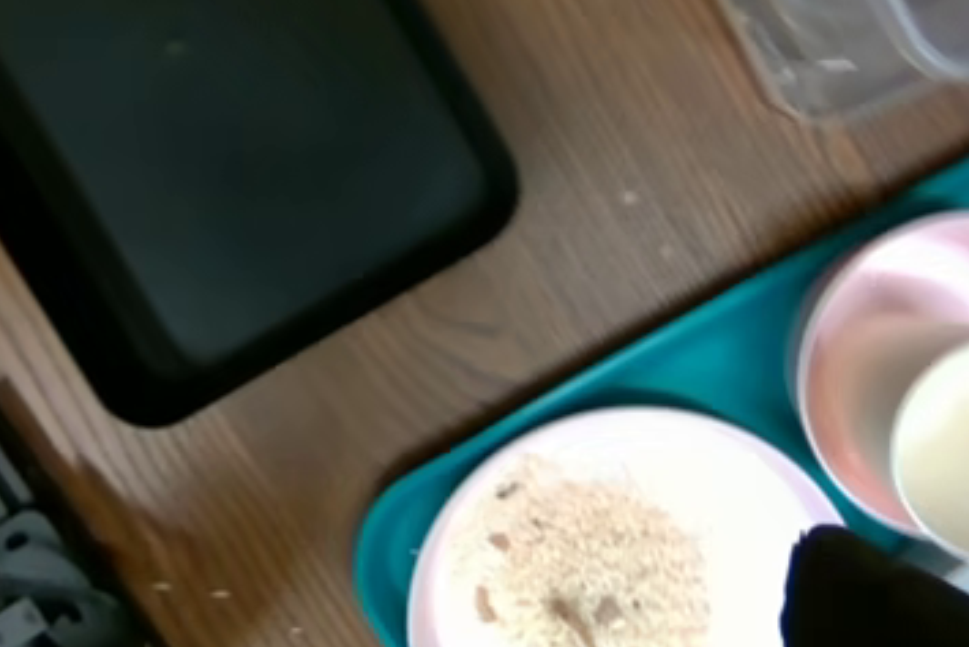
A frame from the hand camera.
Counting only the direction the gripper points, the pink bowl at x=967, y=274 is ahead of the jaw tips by 21.5 cm.
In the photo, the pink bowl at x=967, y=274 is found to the right of the gripper.
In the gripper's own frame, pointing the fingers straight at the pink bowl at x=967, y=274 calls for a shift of 22.0 cm right and 7.7 cm down.
